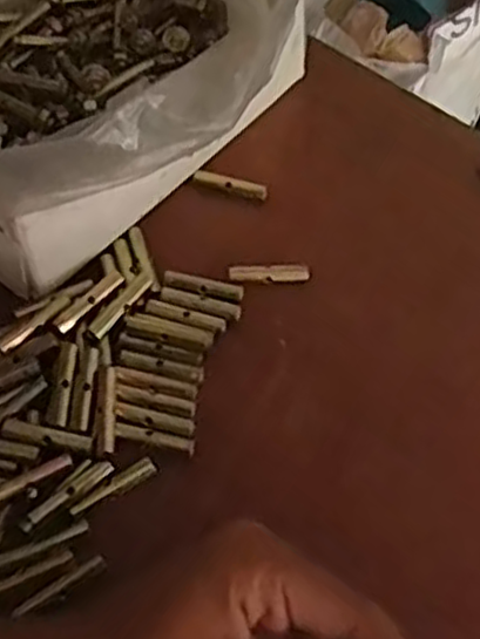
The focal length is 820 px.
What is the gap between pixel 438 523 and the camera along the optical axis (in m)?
0.34

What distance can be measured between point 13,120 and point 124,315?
11.2cm

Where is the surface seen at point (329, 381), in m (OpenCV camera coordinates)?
(0.039, 0.027, 0.364)

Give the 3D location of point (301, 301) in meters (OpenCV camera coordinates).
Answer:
(0.028, -0.008, 0.377)

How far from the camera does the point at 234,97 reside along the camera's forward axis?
29.9 cm

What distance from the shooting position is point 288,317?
1.229 feet

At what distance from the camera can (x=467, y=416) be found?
1.185 feet

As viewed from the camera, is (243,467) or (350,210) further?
(350,210)

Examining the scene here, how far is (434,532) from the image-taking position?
0.34 m

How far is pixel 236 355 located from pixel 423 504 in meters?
0.10

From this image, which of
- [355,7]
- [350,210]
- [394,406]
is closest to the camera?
[394,406]

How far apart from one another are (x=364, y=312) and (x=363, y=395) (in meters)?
0.04

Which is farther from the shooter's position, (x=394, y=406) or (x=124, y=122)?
(x=394, y=406)

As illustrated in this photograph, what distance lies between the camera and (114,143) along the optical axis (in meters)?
0.29

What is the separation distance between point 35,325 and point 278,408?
0.359 feet

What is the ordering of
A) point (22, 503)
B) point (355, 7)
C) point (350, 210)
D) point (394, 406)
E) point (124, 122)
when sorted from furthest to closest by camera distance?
1. point (355, 7)
2. point (350, 210)
3. point (394, 406)
4. point (22, 503)
5. point (124, 122)

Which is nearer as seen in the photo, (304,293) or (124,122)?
(124,122)

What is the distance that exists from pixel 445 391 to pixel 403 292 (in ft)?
0.17

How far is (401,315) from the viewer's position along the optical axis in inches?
15.03

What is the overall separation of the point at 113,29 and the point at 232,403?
20.5 cm

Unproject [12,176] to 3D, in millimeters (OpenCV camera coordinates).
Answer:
(-84, -53, 303)

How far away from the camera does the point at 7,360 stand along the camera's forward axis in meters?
0.35

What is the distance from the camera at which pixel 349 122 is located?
0.43 meters
